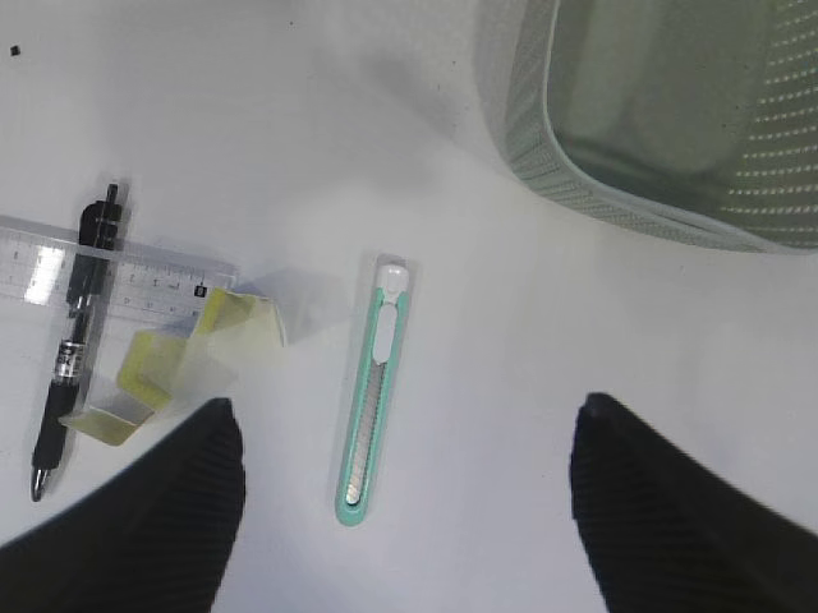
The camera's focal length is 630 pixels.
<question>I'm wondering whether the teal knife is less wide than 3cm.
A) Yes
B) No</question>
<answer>A</answer>
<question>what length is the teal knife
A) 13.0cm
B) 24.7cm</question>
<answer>A</answer>
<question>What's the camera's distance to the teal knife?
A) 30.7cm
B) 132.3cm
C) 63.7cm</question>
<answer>A</answer>
